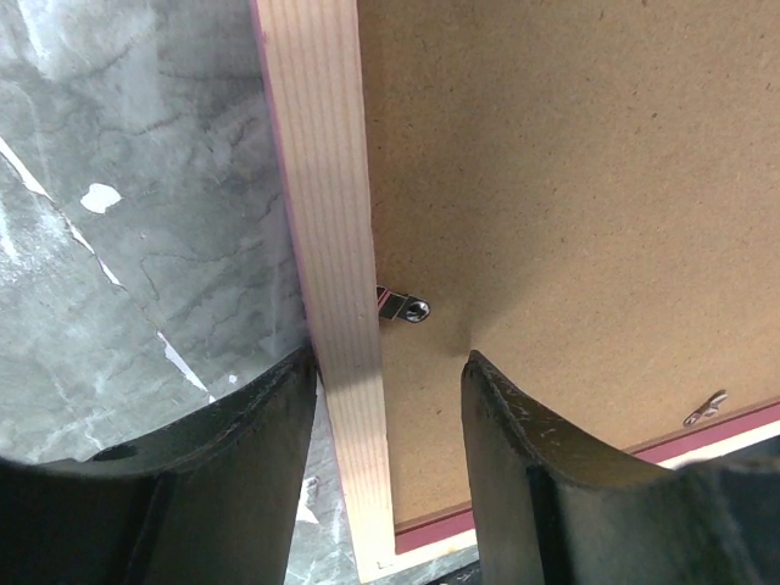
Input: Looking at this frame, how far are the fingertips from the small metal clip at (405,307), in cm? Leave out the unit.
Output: 1.8
